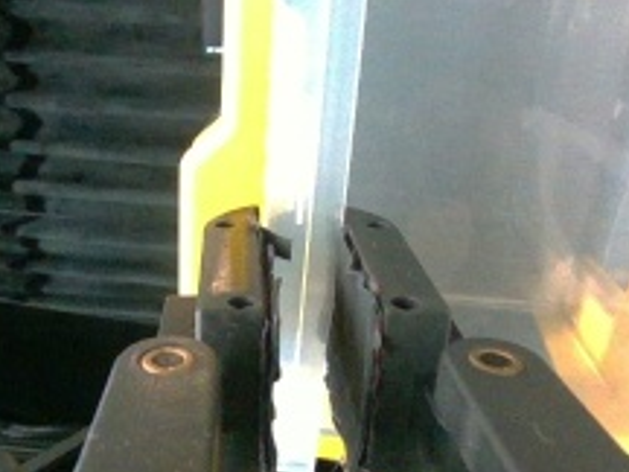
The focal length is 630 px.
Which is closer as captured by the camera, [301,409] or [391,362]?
[391,362]

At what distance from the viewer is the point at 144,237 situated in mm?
2059

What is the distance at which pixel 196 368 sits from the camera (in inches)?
2.81

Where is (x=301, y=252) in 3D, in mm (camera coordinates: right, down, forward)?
(-3, 3, 109)

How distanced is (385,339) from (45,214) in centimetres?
217.2

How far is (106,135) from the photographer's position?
1.934m

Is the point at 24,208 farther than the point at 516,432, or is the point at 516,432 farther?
the point at 24,208

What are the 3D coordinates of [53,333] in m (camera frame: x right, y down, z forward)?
(-0.536, 0.201, 1.239)

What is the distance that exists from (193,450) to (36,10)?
80.35 inches

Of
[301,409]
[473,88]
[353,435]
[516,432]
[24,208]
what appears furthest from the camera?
[24,208]

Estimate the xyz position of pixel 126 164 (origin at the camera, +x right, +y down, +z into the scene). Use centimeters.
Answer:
(-60.4, -22.9, 196.7)

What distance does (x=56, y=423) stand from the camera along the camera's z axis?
4.210 feet

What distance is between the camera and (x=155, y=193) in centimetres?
200.1

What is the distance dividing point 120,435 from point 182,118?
191.8 cm

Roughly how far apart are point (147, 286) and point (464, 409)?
215.0 centimetres

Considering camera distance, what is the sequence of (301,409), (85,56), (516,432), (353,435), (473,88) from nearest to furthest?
(516,432), (353,435), (301,409), (473,88), (85,56)

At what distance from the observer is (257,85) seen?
9.8 cm

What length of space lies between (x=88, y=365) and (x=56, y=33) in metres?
1.095

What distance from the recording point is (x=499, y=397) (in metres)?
0.071

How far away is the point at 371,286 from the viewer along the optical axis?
8.9 centimetres

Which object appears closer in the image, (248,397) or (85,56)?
(248,397)

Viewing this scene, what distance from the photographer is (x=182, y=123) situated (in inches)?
75.05

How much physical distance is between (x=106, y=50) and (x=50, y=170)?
446 mm
